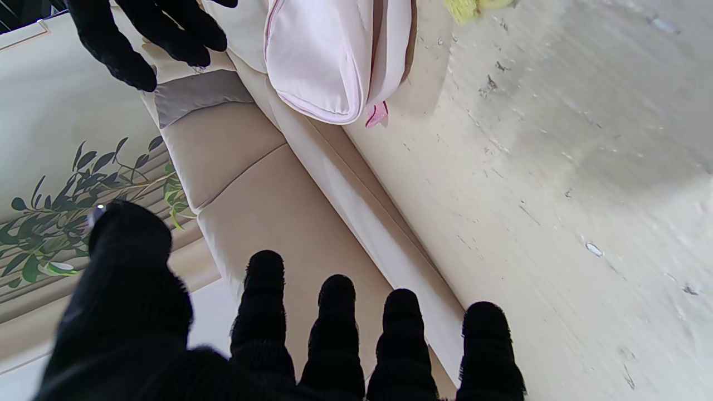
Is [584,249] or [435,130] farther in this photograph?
[435,130]

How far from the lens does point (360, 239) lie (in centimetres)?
48.7

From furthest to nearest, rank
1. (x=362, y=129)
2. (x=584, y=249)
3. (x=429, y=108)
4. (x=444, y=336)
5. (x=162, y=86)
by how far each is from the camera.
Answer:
1. (x=162, y=86)
2. (x=362, y=129)
3. (x=444, y=336)
4. (x=429, y=108)
5. (x=584, y=249)

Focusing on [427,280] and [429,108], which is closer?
[429,108]

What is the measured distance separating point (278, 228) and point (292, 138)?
18.1 cm

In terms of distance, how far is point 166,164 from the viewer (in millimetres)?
625

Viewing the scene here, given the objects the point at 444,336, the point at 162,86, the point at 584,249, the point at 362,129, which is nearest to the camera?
the point at 584,249

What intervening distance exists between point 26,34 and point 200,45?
0.897 m

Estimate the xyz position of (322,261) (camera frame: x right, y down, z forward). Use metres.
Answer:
(-0.029, 0.084, 0.468)

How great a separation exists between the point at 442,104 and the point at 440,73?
26mm

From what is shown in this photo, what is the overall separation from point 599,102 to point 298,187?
43.4cm

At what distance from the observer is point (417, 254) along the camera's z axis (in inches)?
18.26

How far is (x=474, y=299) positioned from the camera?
39.6 cm

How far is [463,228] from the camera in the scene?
33.0 centimetres

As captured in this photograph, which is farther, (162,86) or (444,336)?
(162,86)

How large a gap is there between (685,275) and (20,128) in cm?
100.0

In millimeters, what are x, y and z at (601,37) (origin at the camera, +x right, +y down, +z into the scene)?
(106, -69, 122)

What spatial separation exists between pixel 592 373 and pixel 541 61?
239mm

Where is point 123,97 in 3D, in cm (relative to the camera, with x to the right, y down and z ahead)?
(-50.7, -25.4, 70.2)

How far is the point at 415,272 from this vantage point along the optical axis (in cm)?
45.0

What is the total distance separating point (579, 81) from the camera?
139 mm

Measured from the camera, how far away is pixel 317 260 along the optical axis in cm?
46.9

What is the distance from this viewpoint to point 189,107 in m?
0.657
